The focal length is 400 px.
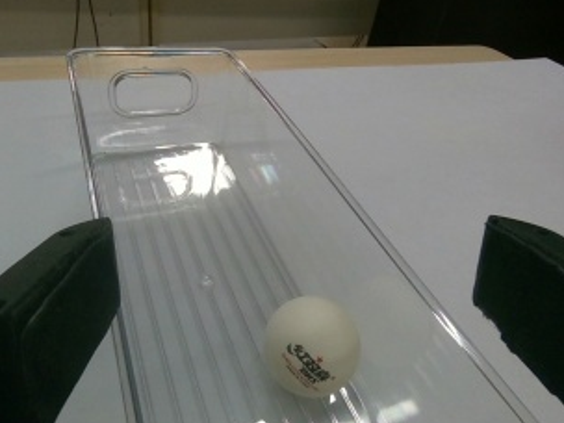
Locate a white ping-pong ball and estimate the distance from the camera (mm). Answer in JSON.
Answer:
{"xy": [312, 346], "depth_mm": 155}

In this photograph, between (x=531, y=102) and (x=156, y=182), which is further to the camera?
(x=531, y=102)

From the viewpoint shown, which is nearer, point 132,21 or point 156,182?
point 156,182

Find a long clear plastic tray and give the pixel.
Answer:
(86, 154)

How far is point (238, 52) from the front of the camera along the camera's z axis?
1.628 feet

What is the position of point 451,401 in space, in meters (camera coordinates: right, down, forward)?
(0.079, 0.089, 0.194)

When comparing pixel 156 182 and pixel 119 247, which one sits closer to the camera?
pixel 119 247

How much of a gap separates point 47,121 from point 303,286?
0.23 metres

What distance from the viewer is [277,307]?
0.698 ft

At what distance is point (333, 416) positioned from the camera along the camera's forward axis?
178mm

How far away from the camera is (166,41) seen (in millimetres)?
1436

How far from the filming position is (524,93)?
0.50 metres

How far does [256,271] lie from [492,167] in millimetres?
247

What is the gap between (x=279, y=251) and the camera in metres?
0.24

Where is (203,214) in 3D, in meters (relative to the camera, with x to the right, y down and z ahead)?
(-0.050, 0.002, 0.252)

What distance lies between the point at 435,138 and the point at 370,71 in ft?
0.43

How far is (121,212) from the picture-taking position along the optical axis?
0.24 m

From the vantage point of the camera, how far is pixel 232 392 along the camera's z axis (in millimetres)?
176

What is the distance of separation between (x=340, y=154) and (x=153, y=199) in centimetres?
15.6
